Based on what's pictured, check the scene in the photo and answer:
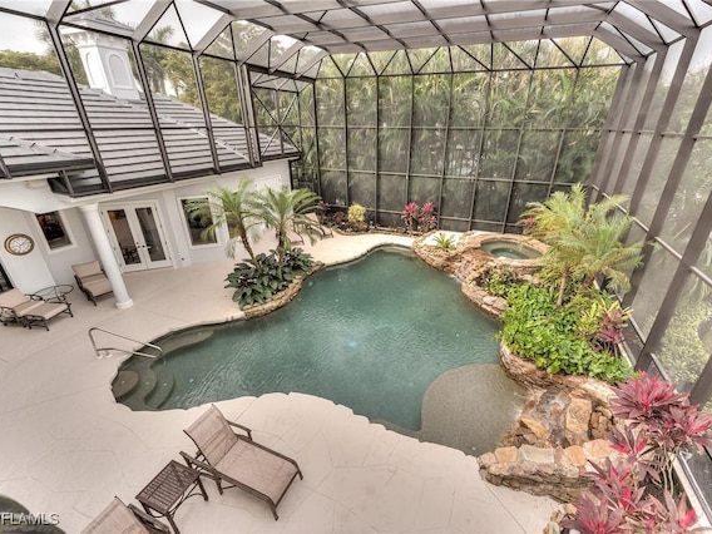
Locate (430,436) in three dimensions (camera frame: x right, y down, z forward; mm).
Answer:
(1276, 2871, 5459)

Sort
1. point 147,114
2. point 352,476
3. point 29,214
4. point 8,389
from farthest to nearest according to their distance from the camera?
1. point 147,114
2. point 29,214
3. point 8,389
4. point 352,476

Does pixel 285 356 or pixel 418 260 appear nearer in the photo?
pixel 285 356

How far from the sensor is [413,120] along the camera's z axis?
42.5ft

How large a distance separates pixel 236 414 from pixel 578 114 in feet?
44.4

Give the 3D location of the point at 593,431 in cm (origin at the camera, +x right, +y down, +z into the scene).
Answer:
(390, 270, 514)

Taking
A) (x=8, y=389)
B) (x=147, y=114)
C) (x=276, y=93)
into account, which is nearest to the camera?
(x=8, y=389)

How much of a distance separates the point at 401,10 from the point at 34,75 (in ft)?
37.5

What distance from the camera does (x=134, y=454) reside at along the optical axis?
16.5 feet

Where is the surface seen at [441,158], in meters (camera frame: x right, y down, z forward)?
(3.52, -4.39, 13.08)

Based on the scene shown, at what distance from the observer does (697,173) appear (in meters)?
5.16

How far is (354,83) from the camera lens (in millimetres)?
13151

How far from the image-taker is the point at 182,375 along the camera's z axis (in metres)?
6.93

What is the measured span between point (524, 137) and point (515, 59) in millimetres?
2578

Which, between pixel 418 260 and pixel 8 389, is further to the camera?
pixel 418 260

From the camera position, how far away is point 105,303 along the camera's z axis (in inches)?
365

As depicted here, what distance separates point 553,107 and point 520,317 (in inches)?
322

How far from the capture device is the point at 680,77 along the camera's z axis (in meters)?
6.10

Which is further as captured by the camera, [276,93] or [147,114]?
[276,93]

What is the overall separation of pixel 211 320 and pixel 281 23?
25.6 feet

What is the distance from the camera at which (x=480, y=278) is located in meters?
9.92

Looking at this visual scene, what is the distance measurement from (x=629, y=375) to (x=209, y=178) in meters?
11.7

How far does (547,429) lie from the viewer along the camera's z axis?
530 cm
